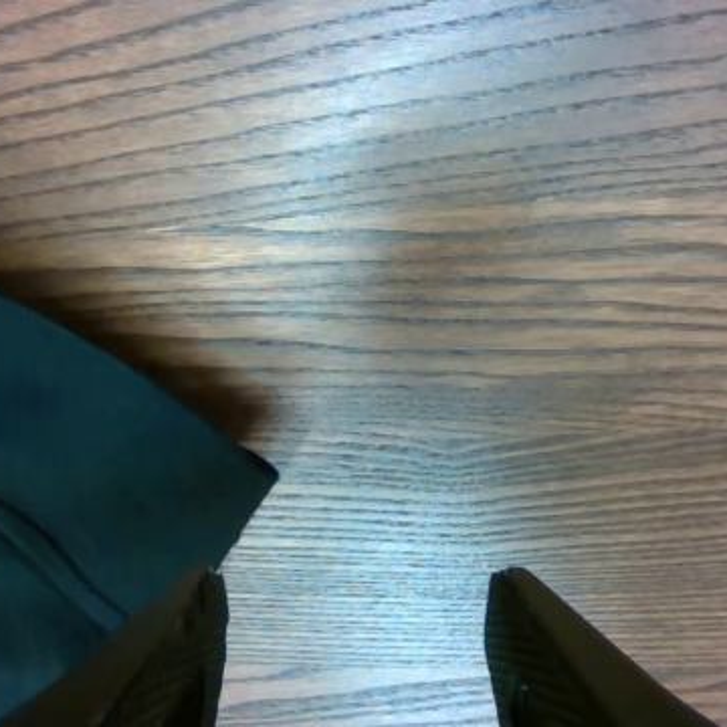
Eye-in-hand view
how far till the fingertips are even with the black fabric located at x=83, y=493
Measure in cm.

10.1 cm or so.

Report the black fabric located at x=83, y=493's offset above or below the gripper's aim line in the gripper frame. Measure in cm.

The up/down move of the end effector in its own frame that lines it up with the black fabric located at x=83, y=493 is 5.5 cm down.

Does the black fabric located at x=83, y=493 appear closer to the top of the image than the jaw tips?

Yes.

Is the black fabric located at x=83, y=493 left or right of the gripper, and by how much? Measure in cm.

Roughly 8.7 cm left for the black fabric located at x=83, y=493.

